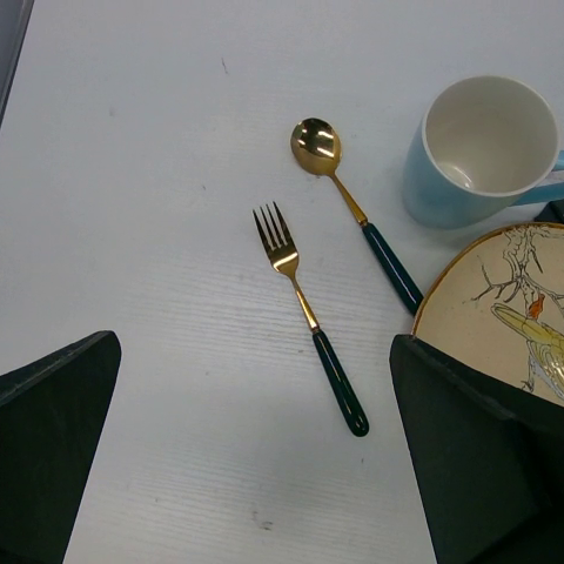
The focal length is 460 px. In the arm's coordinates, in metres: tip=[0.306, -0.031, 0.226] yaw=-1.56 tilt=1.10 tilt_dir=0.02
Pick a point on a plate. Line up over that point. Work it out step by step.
Plate: at (543, 306)
Where the gripper would land: (273, 370)
Offset right in the picture: about 0.206 m
Offset up in the picture: about 0.048 m
Picture right, in the arm's axes = (cos(yaw), sin(yaw)) = (cos(-1.56), sin(-1.56)) = (0.011, -1.000)
Picture up, in the arm's axes = (-sin(yaw), cos(yaw)) = (1.000, 0.011)
Move = offset right * picture right + offset up * picture up = 0.206 * (0.011, -1.000) + 0.048 * (1.000, 0.011) = (0.050, -0.205) m
New position = tip + move = (0.306, -0.031) + (0.050, -0.205) = (0.356, -0.236) m
Length of the move = sqrt(0.050^2 + (-0.205)^2) = 0.211 m
Lined up before the move (within 0.02 m)? 0.211 >= 0.02, so no
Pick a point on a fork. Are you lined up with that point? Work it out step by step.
Fork: at (280, 247)
Where the gripper would land: (273, 370)
Offset right in the picture: about 0.006 m
Offset up in the picture: about 0.098 m
Picture right, in the arm's axes = (cos(yaw), sin(yaw)) = (cos(-1.56), sin(-1.56)) = (0.011, -1.000)
Picture up, in the arm's axes = (-sin(yaw), cos(yaw)) = (1.000, 0.011)
Move = offset right * picture right + offset up * picture up = 0.006 * (0.011, -1.000) + 0.098 * (1.000, 0.011) = (0.098, -0.005) m
New position = tip + move = (0.306, -0.031) + (0.098, -0.005) = (0.404, -0.036) m
Length of the move = sqrt(0.098^2 + (-0.005)^2) = 0.098 m
Lined up (within 0.02 m)? 0.098 >= 0.02, so no
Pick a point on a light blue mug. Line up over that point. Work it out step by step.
Light blue mug: at (483, 149)
Where the gripper would land: (273, 370)
Offset right in the picture: about 0.157 m
Offset up in the picture: about 0.158 m
Picture right, in the arm's axes = (cos(yaw), sin(yaw)) = (cos(-1.56), sin(-1.56)) = (0.011, -1.000)
Picture up, in the arm's axes = (-sin(yaw), cos(yaw)) = (1.000, 0.011)
Move = offset right * picture right + offset up * picture up = 0.157 * (0.011, -1.000) + 0.158 * (1.000, 0.011) = (0.160, -0.155) m
New position = tip + move = (0.306, -0.031) + (0.160, -0.155) = (0.466, -0.186) m
Length of the move = sqrt(0.160^2 + (-0.155)^2) = 0.223 m
Lined up before the move (within 0.02 m)? 0.223 >= 0.02, so no
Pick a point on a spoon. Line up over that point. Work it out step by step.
Spoon: at (316, 143)
Where the gripper would land: (273, 370)
Offset right in the picture: about 0.035 m
Offset up in the picture: about 0.179 m
Picture right, in the arm's axes = (cos(yaw), sin(yaw)) = (cos(-1.56), sin(-1.56)) = (0.011, -1.000)
Picture up, in the arm's axes = (-sin(yaw), cos(yaw)) = (1.000, 0.011)
Move = offset right * picture right + offset up * picture up = 0.035 * (0.011, -1.000) + 0.179 * (1.000, 0.011) = (0.179, -0.033) m
New position = tip + move = (0.306, -0.031) + (0.179, -0.033) = (0.485, -0.064) m
Length of the move = sqrt(0.179^2 + (-0.033)^2) = 0.182 m
Lined up before the move (within 0.02 m)? 0.182 >= 0.02, so no
